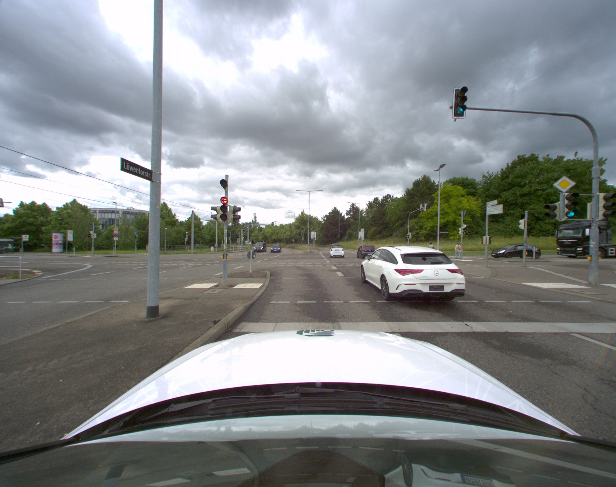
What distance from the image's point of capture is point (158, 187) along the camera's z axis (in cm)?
440

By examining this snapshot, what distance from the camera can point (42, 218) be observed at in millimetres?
54978

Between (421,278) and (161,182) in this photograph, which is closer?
(161,182)

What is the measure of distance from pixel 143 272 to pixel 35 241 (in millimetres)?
66694

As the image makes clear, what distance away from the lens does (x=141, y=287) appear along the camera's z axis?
831cm

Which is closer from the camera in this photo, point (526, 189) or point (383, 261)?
point (383, 261)

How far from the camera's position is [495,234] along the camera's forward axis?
43.7 meters

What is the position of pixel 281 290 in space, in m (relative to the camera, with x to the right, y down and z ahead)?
(-1.00, 1.54, 7.48)

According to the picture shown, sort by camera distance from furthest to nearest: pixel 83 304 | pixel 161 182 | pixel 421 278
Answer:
pixel 83 304 → pixel 421 278 → pixel 161 182

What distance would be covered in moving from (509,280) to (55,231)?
76.2 m

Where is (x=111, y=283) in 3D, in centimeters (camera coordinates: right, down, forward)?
(-793, 161, 909)

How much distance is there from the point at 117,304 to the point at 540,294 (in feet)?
36.9

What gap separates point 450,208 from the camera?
4544 cm

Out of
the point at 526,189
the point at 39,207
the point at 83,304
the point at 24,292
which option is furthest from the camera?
the point at 39,207

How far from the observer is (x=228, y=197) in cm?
825

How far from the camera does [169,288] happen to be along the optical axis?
26.3 ft

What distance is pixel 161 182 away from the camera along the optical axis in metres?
4.41

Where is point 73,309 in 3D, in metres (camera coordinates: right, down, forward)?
(-5.67, 1.58, 5.47)

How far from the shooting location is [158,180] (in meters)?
4.40

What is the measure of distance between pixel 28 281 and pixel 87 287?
462 centimetres

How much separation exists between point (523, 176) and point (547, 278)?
1895 inches

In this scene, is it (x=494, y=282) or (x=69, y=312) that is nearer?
(x=69, y=312)

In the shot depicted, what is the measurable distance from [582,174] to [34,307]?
64.7 meters
